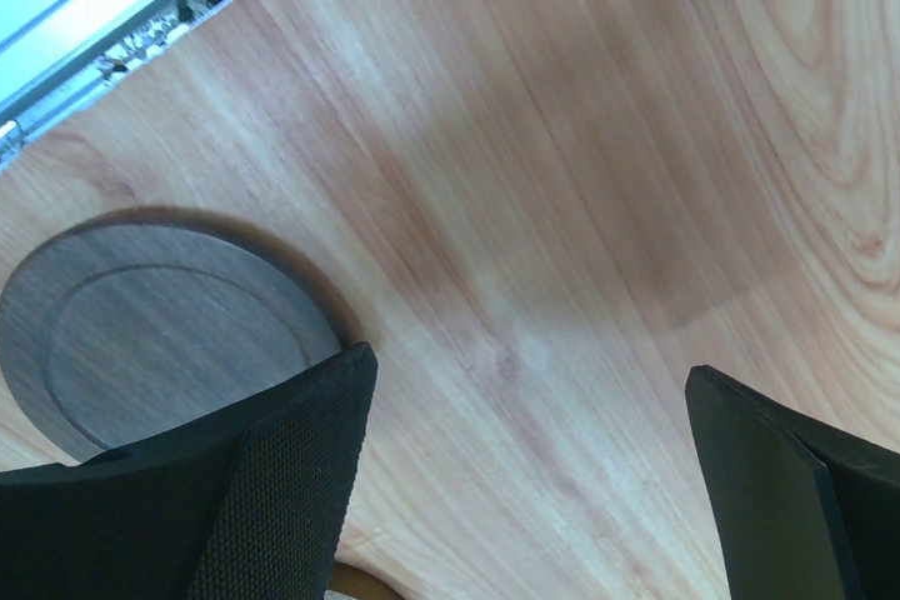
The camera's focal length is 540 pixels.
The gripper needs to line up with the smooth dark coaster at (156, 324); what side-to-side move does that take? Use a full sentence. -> To be in line with the smooth dark coaster, the fingertips should slide 10cm left.
